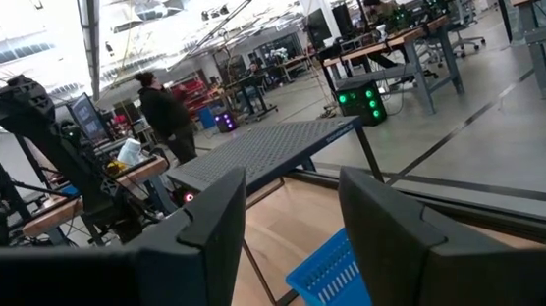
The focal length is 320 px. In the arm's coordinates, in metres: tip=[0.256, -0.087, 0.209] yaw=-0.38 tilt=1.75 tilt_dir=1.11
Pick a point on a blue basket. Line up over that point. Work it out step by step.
Blue basket: at (325, 280)
Where the gripper would land: below the image
Gap right in the image ≈ -0.027 m
Gap up in the image ≈ 0.213 m
Image right, in the arm's axes = (cos(yaw), sin(yaw)) = (cos(-0.38), sin(-0.38)) = (0.929, -0.371)
Image up, in the arm's axes = (-sin(yaw), cos(yaw)) = (0.371, 0.929)
Move = gap right · image right + gap up · image up = -0.027 · (0.929, -0.371) + 0.213 · (0.371, 0.929) = (0.054, 0.208) m
New position = tip + move = (0.256, -0.087) + (0.054, 0.208) = (0.310, 0.121) m
Length of the move = √(0.054² + 0.208²) = 0.215 m
Lined up before moving (within 0.02 m)? 0.215 ≥ 0.02, so no
